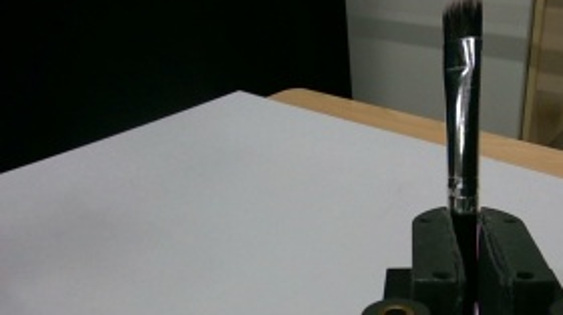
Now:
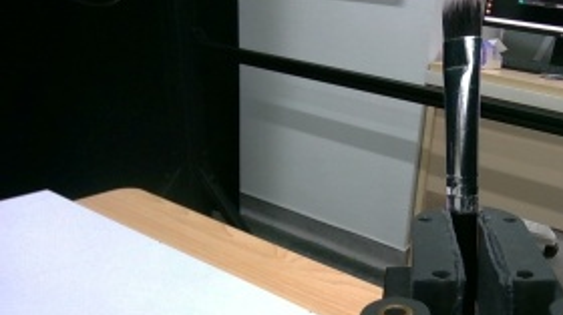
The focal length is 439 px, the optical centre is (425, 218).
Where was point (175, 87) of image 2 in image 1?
[289, 10]
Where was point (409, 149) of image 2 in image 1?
[516, 47]
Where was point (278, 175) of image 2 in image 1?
[385, 92]
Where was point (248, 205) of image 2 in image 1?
hidden
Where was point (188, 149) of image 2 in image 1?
[305, 72]
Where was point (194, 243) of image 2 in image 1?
[368, 124]
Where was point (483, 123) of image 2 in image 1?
out of view
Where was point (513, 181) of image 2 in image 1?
out of view
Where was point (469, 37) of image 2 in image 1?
moved
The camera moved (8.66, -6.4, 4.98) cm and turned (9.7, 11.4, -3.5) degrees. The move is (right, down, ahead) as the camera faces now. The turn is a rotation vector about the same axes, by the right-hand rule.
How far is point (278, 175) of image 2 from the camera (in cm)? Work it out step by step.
In image 1: (385, 92)
Lens distortion: small
With the camera's turn undone = (385, 92) rotated by (-9.7, -11.4, 3.5) degrees = (303, 162)
Parallax in x = 303 - 278 = 25 px
Pixels from centre = 303 - 425 = -122 px
Depth = (focal length · move right - pixels from centre · move ahead) / parallax = (439 · 8.66 - (-122) · 4.98) / 25 = (3801.74 - (-607.56)) / 25 = 4409.3 / 25 = 176.4 cm
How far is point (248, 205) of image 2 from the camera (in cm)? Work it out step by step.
In image 1: hidden, so can't triangulate
Estimated depth ≈ 184.2 cm
